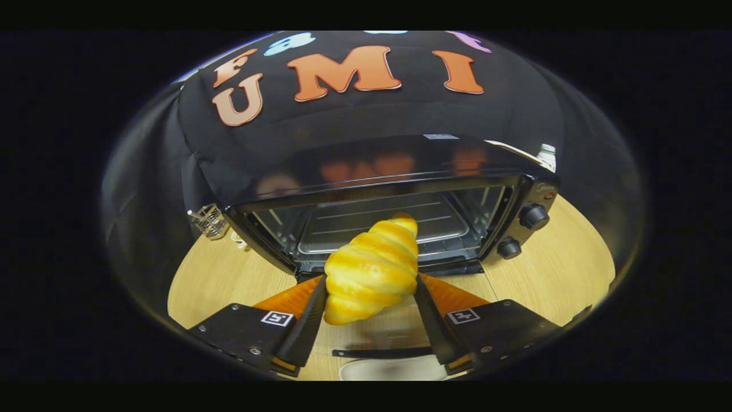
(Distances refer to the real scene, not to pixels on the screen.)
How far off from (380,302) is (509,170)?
188 mm

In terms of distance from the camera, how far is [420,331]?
0.195 metres

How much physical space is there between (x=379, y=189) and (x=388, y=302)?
104 millimetres

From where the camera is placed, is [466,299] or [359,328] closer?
[466,299]

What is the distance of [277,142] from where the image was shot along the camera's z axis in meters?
0.667

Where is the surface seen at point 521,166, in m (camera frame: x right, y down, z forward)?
(0.171, -0.061, 0.151)

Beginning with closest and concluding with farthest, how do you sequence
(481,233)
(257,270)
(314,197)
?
(314,197), (481,233), (257,270)

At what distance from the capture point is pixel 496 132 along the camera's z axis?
22.73 inches

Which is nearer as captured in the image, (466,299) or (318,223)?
(466,299)

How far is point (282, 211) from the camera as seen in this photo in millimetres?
258

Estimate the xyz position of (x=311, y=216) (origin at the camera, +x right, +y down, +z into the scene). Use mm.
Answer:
(-114, 5, 357)

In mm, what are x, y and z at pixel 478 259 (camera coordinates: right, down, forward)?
(167, 81, 246)

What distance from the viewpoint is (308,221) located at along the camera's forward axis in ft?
1.111

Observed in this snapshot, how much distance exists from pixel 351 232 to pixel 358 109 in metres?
0.544

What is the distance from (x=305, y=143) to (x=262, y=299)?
657 millimetres

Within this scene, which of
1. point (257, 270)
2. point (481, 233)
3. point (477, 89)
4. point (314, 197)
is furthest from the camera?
point (477, 89)

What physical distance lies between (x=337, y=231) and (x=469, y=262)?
0.729 feet

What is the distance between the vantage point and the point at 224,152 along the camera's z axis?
679 millimetres

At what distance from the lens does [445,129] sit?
0.605m

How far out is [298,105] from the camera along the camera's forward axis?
21.81 inches

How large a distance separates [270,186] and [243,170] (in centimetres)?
80.0

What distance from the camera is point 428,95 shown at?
518 mm

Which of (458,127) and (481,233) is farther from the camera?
(458,127)
